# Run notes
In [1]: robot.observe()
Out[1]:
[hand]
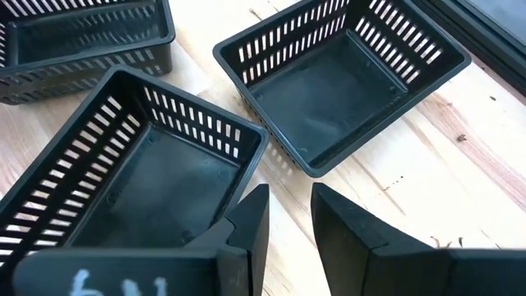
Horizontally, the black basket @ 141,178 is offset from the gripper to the left.
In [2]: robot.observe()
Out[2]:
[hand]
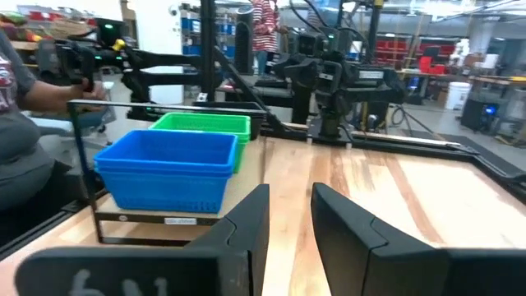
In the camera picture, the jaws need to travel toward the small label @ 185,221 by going down.
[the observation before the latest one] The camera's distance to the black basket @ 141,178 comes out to 0.212 m.
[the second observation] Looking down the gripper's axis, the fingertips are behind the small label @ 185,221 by 0.175 m.
